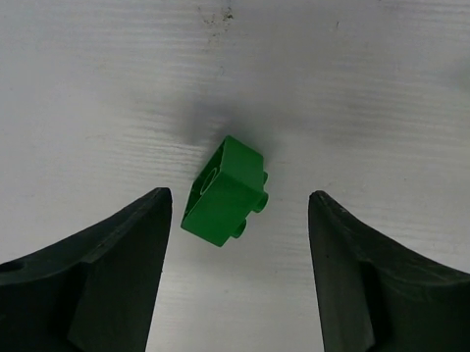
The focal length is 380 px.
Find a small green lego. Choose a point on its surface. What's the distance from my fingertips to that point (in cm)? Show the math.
Where the fingertips would meet: at (237, 197), depth ~ 14.9 cm
Small green lego: at (228, 189), depth ~ 14.2 cm
Ahead = object depth - fingertip depth = 14.2 - 14.9 = -0.7 cm
Right of the fingertips ~ -0.3 cm
Down from the fingertips ~ -0.4 cm
Straight-line distance = sqrt(ahead**2 + right**2 + down**2) = sqrt((-0.7)**2 + (-0.3)**2 + (-0.4)**2) = 0.9 cm
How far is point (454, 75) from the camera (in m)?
0.152
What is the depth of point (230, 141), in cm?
16.2
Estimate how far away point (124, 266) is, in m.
0.096
